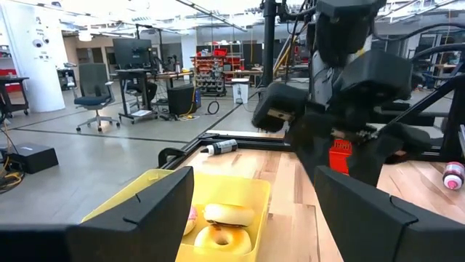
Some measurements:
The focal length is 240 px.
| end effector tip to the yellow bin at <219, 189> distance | 371 mm |
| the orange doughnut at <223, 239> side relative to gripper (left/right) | Left |
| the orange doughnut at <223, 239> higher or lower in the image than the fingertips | Lower |
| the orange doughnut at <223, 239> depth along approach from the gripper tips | 176 mm |
